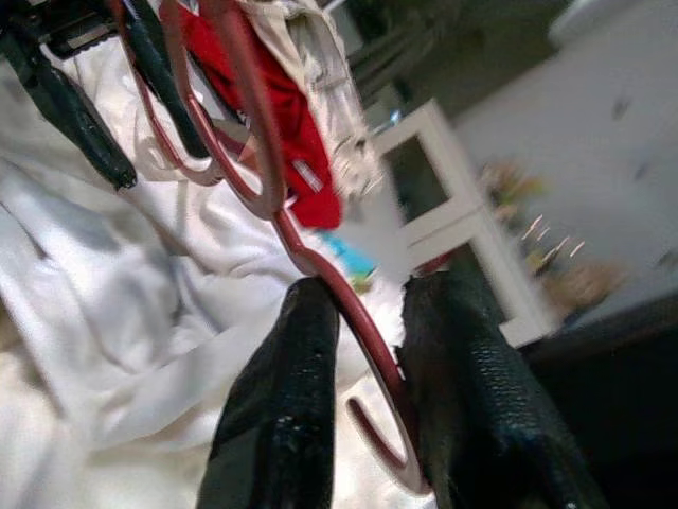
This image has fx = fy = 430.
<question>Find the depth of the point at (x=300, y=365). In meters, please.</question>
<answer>0.067 m</answer>
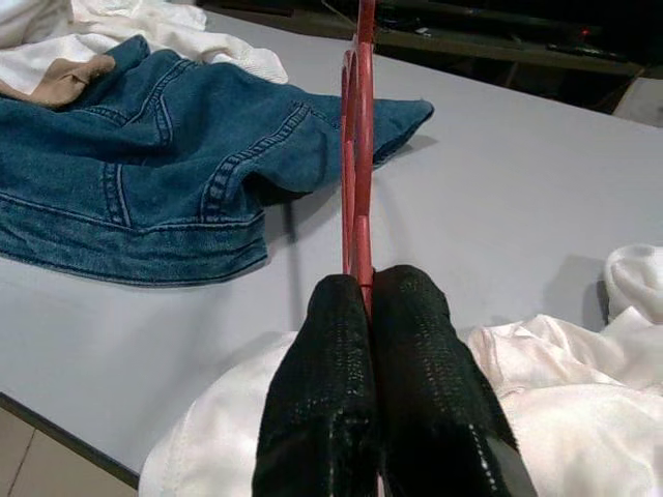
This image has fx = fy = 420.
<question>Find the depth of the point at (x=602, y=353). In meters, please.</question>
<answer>0.200 m</answer>
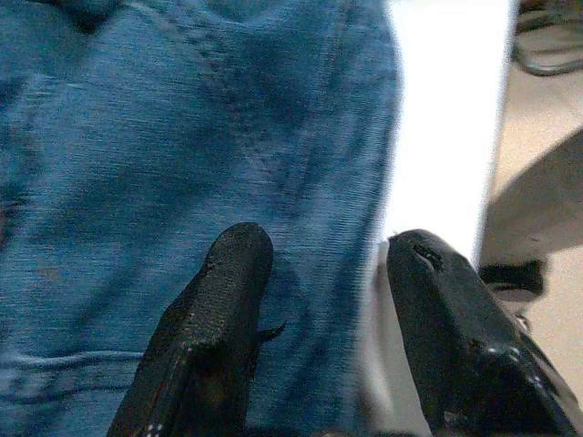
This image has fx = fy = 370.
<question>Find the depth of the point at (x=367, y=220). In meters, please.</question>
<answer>0.109 m</answer>
